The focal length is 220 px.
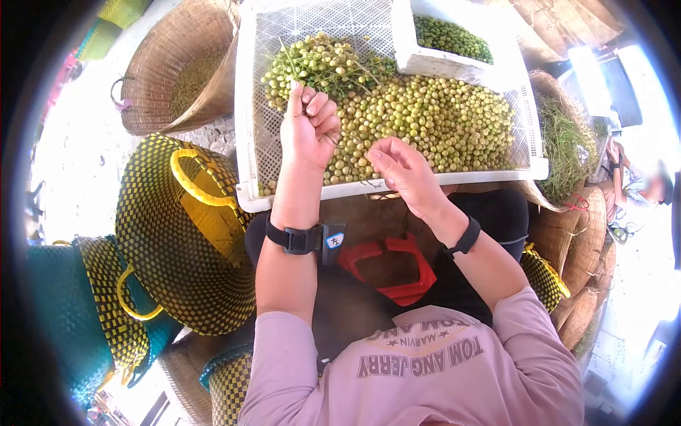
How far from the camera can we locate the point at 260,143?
42.6cm

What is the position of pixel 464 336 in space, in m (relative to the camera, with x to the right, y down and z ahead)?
(0.131, 0.141, 0.219)

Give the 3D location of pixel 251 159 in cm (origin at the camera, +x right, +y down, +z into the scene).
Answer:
(-22.7, -13.3, 41.1)

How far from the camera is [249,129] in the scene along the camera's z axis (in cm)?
39.9

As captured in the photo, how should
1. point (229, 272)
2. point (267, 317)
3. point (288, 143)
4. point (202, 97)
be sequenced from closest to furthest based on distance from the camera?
point (288, 143) → point (267, 317) → point (202, 97) → point (229, 272)

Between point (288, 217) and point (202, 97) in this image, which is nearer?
point (288, 217)

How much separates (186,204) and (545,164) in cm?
144.1

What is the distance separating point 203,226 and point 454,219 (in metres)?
1.034

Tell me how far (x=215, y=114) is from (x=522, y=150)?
1.017 metres

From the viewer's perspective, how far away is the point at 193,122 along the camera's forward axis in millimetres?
496

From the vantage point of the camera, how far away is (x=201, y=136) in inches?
32.54

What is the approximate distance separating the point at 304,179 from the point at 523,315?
353 mm

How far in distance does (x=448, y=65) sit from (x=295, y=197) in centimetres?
42.0

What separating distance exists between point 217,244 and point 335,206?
0.586 meters

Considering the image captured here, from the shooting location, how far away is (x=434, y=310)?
381 millimetres

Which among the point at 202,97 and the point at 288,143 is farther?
the point at 202,97

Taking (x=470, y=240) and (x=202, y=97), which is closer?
(x=470, y=240)

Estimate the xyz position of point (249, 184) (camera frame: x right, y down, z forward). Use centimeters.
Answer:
(-22.0, -7.5, 40.1)

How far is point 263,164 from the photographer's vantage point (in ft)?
1.411

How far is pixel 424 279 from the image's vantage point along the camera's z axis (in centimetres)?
63.8

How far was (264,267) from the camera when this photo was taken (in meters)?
0.294

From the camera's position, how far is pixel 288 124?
0.809ft

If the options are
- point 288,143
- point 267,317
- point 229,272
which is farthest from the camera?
point 229,272
